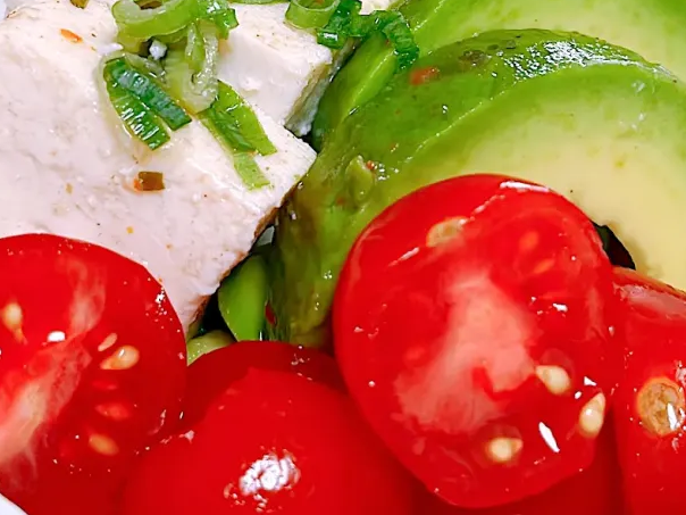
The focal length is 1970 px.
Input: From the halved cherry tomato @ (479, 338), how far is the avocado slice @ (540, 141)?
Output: 1.2 inches
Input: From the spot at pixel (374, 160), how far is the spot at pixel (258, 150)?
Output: 0.6 inches
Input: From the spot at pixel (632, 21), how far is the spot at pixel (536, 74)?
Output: 1.5 inches
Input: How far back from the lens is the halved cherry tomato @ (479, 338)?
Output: 8.2 inches
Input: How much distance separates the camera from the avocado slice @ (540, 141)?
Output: 9.1 inches
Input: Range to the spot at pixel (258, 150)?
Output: 9.1 inches
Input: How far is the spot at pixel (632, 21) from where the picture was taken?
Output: 10.2 inches
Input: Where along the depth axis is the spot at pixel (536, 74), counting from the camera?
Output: 8.9 inches
